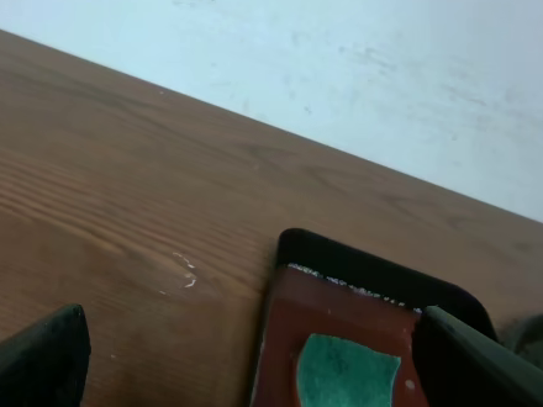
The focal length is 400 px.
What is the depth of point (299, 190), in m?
0.48
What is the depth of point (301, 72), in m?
0.54
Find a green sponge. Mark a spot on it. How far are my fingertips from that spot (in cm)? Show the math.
Where the fingertips would meet: pixel (248, 327), depth: about 9.5 cm
Green sponge: pixel (346, 374), depth: about 25.3 cm
Ahead = object depth - fingertip depth = 25.3 - 9.5 = 15.8 cm
Right of the fingertips: about 6.0 cm
Down from the fingertips: about 8.6 cm
Total distance = sqrt(ahead^2 + right^2 + down^2) = sqrt(15.8^2 + 6.0^2 + 8.6^2) = 19.0 cm
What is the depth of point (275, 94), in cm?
56.0
